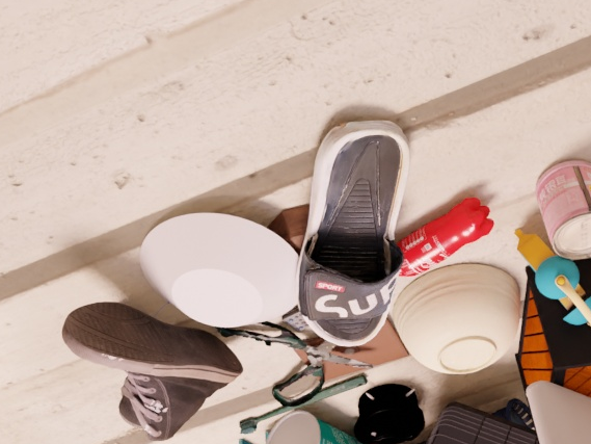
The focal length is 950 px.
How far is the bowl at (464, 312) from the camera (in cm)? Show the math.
Opposite edges: (390, 317), (520, 317)
Actual size parallel to the image plane ~ 14.9 cm
Size in pixels = 520 - 390 = 130 px
Distance = focal length * actual size / size in pixels = 950 * 14.9 / 130 = 108.9 cm
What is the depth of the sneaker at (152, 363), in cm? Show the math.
Opposite edges: (77, 308), (183, 426)
Actual size parallel to the image plane ~ 17.1 cm
Size in pixels = sqrt((183 - 77)**2 + (426 - 308)**2) = 159 px
Distance = focal length * actual size / size in pixels = 950 * 17.1 / 159 = 102.2 cm
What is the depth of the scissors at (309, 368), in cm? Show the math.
Opposite edges: (217, 328), (370, 366)
Actual size parallel to the image plane ~ 18.9 cm
Size in pixels = sqrt((370 - 217)**2 + (366 - 328)**2) = 158 px
Distance = focal length * actual size / size in pixels = 950 * 18.9 / 158 = 113.6 cm
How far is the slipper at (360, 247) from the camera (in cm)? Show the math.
Opposite edges: (367, 120), (340, 345)
Actual size parallel to the image plane ~ 22.3 cm
Size in pixels = sqrt((367 - 340)**2 + (345 - 120)**2) = 227 px
Distance = focal length * actual size / size in pixels = 950 * 22.3 / 227 = 93.3 cm
